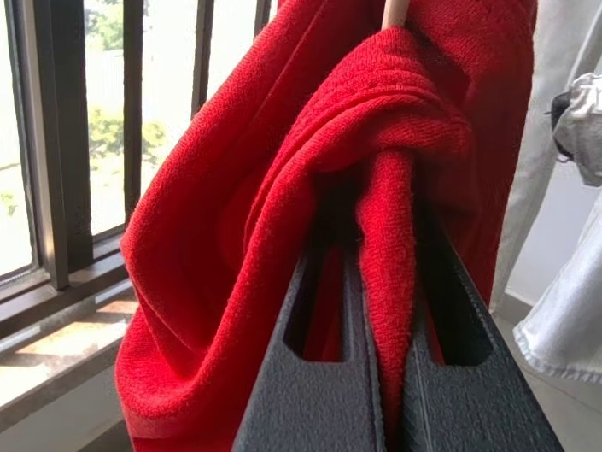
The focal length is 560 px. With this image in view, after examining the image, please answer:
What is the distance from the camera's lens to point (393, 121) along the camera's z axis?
100 millimetres

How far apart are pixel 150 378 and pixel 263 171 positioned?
2.48 inches

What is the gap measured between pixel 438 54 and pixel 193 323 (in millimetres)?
84

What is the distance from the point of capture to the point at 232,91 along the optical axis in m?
0.120

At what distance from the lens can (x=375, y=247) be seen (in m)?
0.095

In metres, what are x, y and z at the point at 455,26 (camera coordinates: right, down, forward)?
(0.029, -0.037, 0.103)

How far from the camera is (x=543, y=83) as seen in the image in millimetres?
629

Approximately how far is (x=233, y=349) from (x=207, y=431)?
0.028 metres

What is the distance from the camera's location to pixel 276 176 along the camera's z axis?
109 millimetres

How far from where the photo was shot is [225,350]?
11.8 centimetres

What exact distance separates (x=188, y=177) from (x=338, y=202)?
3.6cm

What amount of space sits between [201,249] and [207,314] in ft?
0.057

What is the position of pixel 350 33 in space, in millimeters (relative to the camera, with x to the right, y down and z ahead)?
(11, -41, 117)

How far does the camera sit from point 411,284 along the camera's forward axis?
9.2 cm

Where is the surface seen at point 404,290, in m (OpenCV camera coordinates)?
(0.017, 0.010, 0.091)

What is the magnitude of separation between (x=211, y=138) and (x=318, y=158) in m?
0.031

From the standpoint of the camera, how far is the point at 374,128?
10.0 centimetres

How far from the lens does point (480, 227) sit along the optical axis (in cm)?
12.4
